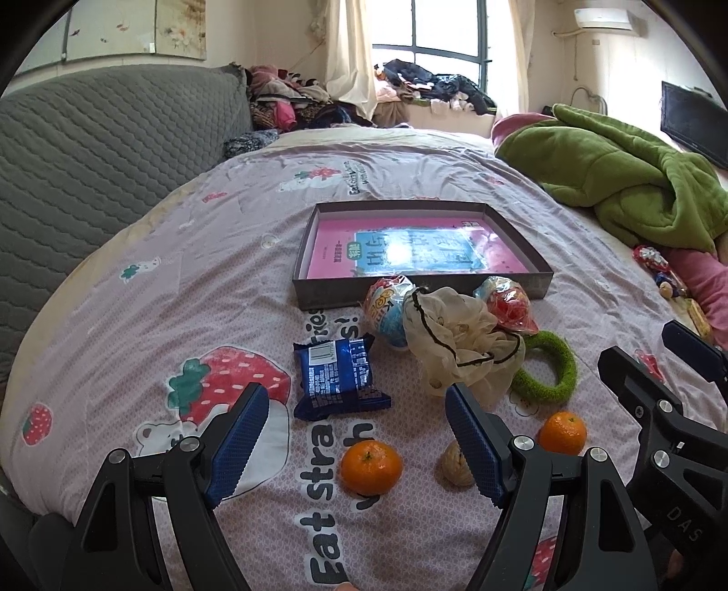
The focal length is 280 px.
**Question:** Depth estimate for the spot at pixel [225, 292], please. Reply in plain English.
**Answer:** From where the picture was taken, the spot at pixel [225, 292] is about 31.2 centimeters away.

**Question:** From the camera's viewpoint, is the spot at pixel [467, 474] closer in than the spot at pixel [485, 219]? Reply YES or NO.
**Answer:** YES

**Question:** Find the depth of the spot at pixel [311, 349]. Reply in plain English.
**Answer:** The spot at pixel [311, 349] appears at a camera distance of 21.9 centimeters.

